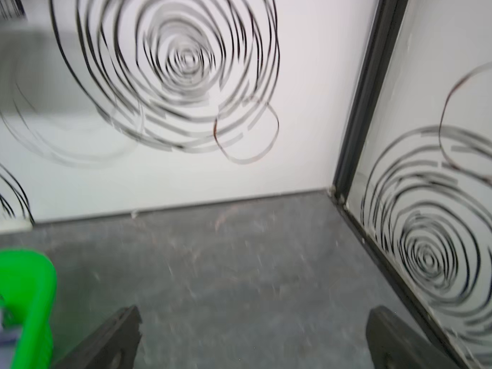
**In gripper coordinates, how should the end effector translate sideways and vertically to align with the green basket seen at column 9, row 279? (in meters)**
left: 0.259 m; down: 0.110 m

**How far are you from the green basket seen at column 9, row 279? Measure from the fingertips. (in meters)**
0.306 m

